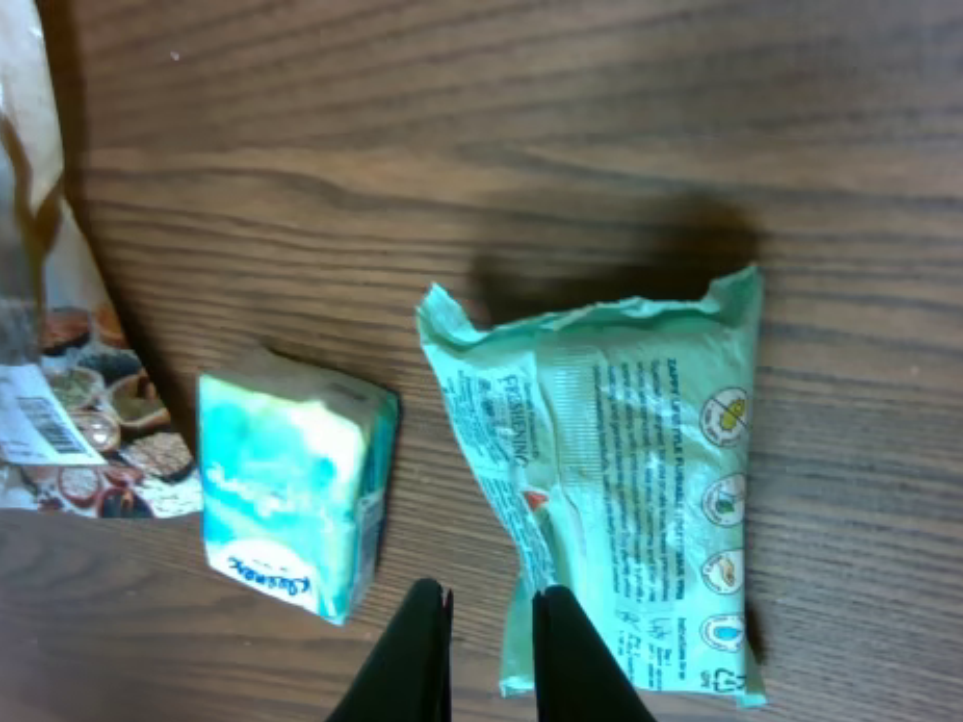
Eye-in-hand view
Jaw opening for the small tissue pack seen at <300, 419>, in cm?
~5.4cm.
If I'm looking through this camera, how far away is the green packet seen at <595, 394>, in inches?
~5.5in.
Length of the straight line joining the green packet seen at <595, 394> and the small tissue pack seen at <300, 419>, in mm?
~88mm.
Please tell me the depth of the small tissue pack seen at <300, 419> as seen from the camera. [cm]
~18.4cm.
